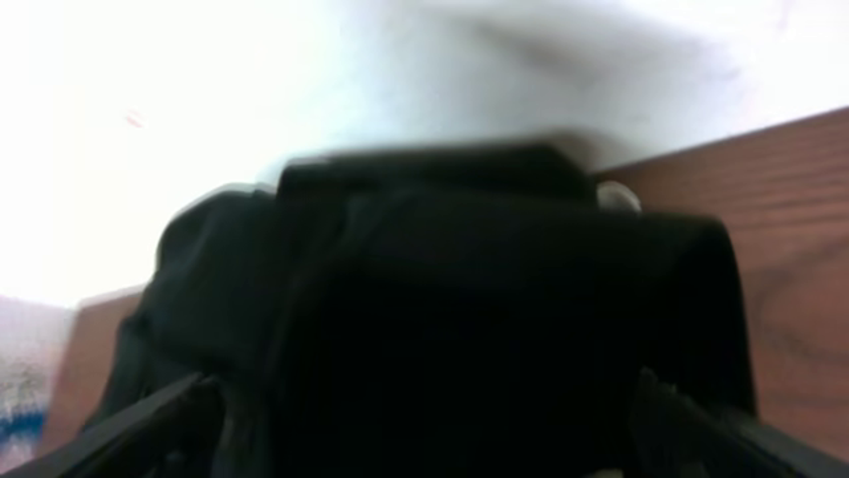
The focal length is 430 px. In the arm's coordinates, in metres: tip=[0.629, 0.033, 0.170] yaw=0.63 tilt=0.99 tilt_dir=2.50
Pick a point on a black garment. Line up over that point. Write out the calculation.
Black garment: at (385, 379)
Going straight down, the gripper lands at: (552, 430)
Offset right in the image ≈ -0.029 m
Offset up in the image ≈ 0.009 m
Image right, in the arm's axes = (cos(yaw), sin(yaw)) = (cos(0.63), sin(0.63)) = (0.808, 0.589)
Image up, in the arm's axes = (-sin(yaw), cos(yaw)) = (-0.589, 0.808)
Move = offset right * image right + offset up * image up = -0.029 * (0.808, 0.589) + 0.009 * (-0.589, 0.808) = (-0.029, -0.010) m
Target = tip + move = (0.629, 0.033) + (-0.029, -0.010) = (0.600, 0.023) m
Length of the move = sqrt((-0.029)^2 + (-0.010)^2) = 0.031 m
Lined up before the move (within 0.02 m)? 0.031 >= 0.02, so no
